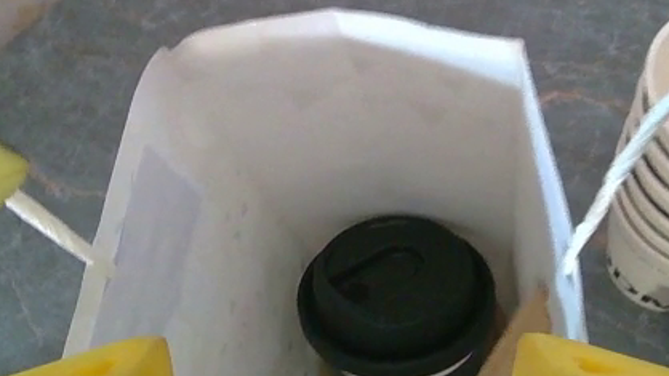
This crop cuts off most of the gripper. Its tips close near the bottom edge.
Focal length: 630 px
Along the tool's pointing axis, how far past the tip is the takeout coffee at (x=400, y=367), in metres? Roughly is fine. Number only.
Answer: 0.12
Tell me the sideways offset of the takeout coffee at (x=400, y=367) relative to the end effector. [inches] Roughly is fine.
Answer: 1 right
